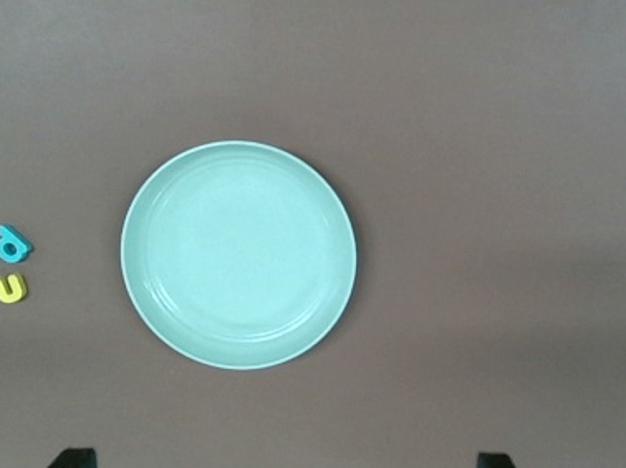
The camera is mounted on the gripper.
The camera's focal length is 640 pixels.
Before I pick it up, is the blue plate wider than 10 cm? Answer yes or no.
Yes.
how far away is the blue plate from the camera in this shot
Around 55.6 cm.
